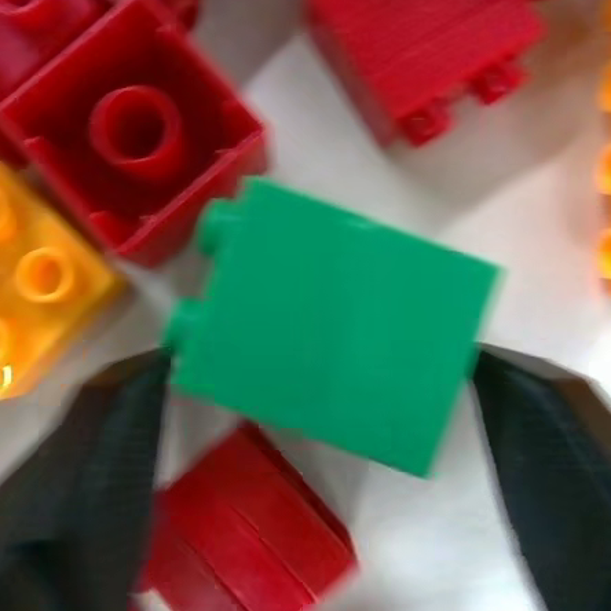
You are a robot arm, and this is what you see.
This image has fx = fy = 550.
For an observer opposite the camera and looking at it, does the green block seen at <329, 339> appear to the left of the red brick seen at <123, 132>? Format: JSON
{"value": "yes"}
Poking the red brick seen at <123, 132> so it moves away from the image's vertical centre line: left or right side? Format: JSON
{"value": "right"}
